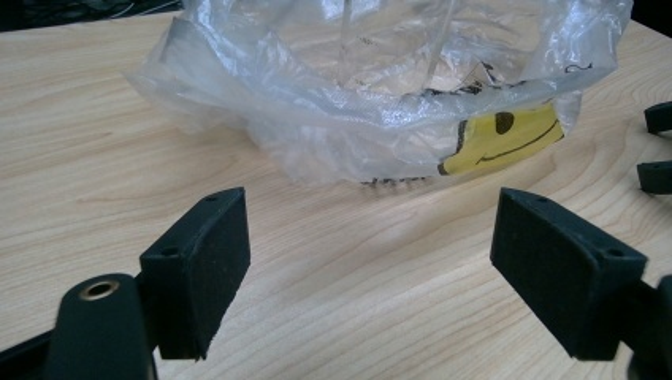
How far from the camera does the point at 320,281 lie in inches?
7.46

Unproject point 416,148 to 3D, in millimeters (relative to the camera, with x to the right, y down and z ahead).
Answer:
(42, -21, 176)

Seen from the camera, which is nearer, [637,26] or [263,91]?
[263,91]

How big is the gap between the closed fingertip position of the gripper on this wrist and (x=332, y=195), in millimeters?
116

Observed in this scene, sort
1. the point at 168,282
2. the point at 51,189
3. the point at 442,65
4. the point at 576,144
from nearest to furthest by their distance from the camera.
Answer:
the point at 168,282
the point at 51,189
the point at 576,144
the point at 442,65

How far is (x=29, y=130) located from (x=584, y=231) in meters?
0.324

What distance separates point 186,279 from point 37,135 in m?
0.258

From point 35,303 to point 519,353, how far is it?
0.800 ft

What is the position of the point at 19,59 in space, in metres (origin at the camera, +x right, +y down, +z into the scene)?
(-0.271, -0.112, 0.294)

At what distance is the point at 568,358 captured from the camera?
173 millimetres

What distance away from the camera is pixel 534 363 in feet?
0.559

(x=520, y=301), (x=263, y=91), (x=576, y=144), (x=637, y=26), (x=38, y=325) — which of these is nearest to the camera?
(x=263, y=91)

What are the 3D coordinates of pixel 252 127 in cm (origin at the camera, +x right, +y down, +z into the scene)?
(-5.4, -4.1, 22.8)

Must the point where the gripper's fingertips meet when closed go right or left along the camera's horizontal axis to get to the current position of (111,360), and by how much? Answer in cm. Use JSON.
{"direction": "left", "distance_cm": 4.1}

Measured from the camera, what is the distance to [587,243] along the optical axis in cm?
6.8

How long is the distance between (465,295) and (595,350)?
0.127 m

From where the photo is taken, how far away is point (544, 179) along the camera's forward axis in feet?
0.828

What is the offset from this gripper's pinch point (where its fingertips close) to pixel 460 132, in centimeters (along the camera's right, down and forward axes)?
(5.2, -3.5, 5.9)

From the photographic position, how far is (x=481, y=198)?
0.774 feet

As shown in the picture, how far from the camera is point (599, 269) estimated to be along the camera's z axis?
6.4 centimetres

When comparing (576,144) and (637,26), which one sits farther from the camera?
(637,26)

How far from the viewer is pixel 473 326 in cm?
18.0

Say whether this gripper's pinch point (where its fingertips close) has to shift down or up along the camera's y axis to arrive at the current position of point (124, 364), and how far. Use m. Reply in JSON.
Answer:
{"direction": "down", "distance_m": 0.017}

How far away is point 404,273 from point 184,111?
0.159 metres

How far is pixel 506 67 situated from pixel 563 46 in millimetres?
77

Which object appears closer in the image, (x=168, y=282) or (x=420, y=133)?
(x=168, y=282)

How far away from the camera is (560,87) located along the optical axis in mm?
181
